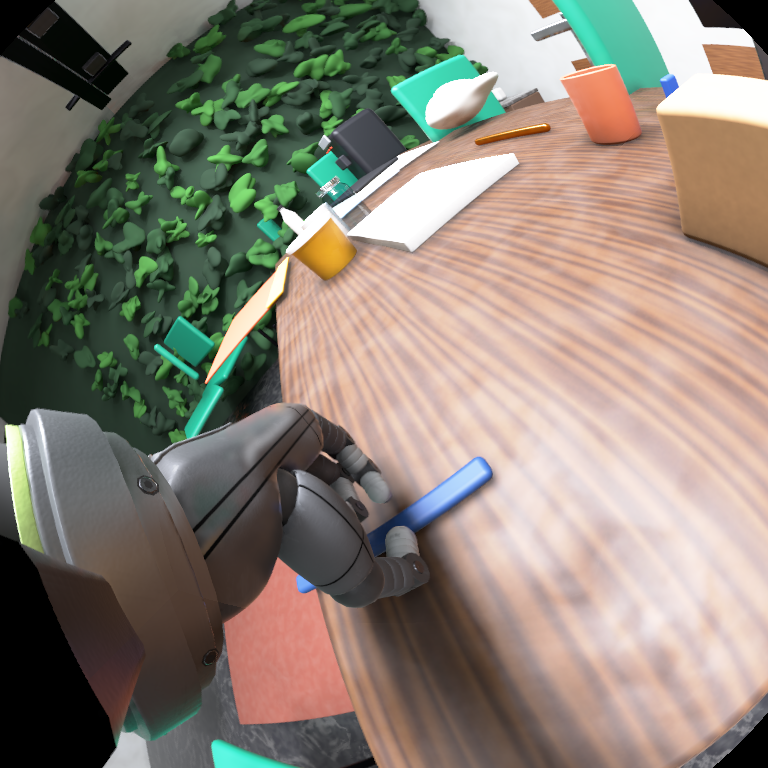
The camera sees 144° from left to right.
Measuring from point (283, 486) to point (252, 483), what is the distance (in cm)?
1.2

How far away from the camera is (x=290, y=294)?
0.667m

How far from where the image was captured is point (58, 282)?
151.6 centimetres

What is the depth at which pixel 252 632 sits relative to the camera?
1.034 m

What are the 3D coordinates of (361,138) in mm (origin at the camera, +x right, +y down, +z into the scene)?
(-123, -1341, 1284)

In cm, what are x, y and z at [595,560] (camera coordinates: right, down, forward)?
(8.0, 6.7, 8.2)

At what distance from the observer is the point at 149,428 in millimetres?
2684

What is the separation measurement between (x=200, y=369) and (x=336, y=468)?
3.081 meters

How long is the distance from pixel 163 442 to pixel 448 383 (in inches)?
147.45

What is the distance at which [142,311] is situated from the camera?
7.070ft

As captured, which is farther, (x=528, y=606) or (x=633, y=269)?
(x=633, y=269)

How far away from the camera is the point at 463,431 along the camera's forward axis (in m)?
0.161

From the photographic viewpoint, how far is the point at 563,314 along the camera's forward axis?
0.156 meters

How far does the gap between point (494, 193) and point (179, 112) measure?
9.842 feet

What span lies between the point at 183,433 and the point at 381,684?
11.309ft

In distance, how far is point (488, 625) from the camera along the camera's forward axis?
9.2 cm

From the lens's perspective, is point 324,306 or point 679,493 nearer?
point 679,493

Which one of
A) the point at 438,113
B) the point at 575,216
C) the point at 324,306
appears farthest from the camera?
the point at 438,113

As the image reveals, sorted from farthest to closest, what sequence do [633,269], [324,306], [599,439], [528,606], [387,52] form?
1. [387,52]
2. [324,306]
3. [633,269]
4. [599,439]
5. [528,606]

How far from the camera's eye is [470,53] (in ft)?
5.303

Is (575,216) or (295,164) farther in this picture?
(295,164)

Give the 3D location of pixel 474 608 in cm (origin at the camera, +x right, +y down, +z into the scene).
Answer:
(3.8, 9.5, 10.0)

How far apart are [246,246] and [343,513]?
278.8 centimetres
